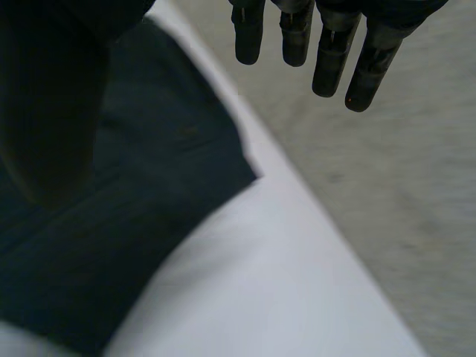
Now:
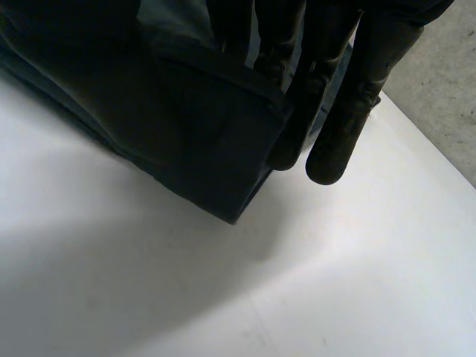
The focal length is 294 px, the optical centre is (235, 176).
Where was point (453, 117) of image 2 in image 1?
[323, 175]
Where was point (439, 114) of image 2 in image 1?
[314, 172]
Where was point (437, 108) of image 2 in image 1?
[313, 167]
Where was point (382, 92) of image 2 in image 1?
[276, 149]
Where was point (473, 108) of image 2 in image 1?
[335, 171]
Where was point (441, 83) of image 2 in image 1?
[315, 148]
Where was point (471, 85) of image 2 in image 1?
[334, 153]
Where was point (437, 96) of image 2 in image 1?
[313, 157]
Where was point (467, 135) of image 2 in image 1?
[331, 190]
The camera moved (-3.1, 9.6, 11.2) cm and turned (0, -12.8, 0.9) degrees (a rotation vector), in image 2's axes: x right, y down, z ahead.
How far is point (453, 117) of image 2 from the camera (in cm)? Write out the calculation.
Match in image 1: (323, 175)
Lens distortion: small
Corrected for the turn = (323, 175) rotated by (0, 12.8, -0.9) degrees = (401, 173)
Parallax in y = 173 - 117 = 56 px
Pixels from centre = 173 - 176 = -3 px
Depth = (focal length * move down - pixels from centre * move ahead) / parallax = (294 * 9.6 - (-3) * 11.2) / 56 = (2822.4 - (-33.6)) / 56 = 2856 / 56 = 51.0 cm
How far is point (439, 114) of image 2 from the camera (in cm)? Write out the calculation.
Match in image 1: (314, 172)
Lens distortion: small
Corrected for the turn = (314, 172) rotated by (0, 12.8, -0.9) degrees = (390, 170)
Parallax in y = 170 - 114 = 56 px
Pixels from centre = 170 - 176 = -6 px
Depth = (focal length * move down - pixels from centre * move ahead) / parallax = (294 * 9.6 - (-6) * 11.2) / 56 = (2822.4 - (-67.2)) / 56 = 2889.6 / 56 = 51.6 cm
